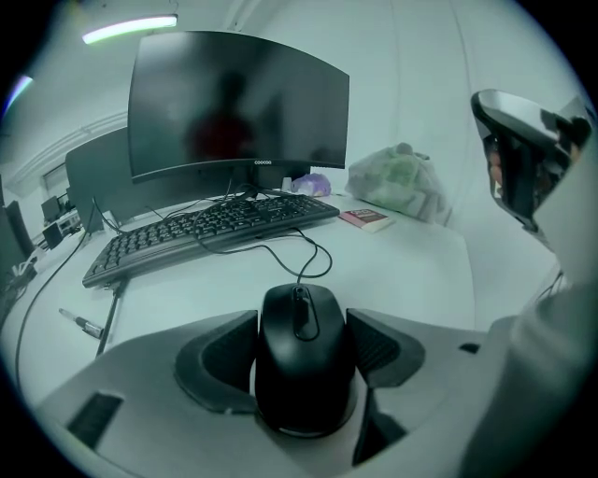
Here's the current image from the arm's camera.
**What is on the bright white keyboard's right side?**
The keyboard is black, not white, and a small red and cream object lies by its right end.

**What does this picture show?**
A gripper is around a black computer mouse at a white desk that also holds a keyboard, a monitor and a few small items.

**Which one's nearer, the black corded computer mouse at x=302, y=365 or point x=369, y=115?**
The black corded computer mouse at x=302, y=365

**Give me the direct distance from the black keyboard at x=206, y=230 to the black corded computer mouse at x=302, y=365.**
Roughly 18.8 centimetres

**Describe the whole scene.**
A wide, round-edged view shows a white desk with a dark monitor, a black keyboard and a few bags and small items near the wall. In the foreground, a black mouse sits between the two jaws of a gripper. A ceiling light is on at the upper left, and more office equipment is visible in the background on the left.

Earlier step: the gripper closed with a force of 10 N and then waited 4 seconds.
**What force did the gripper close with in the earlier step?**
It closed with a force of 10 N.

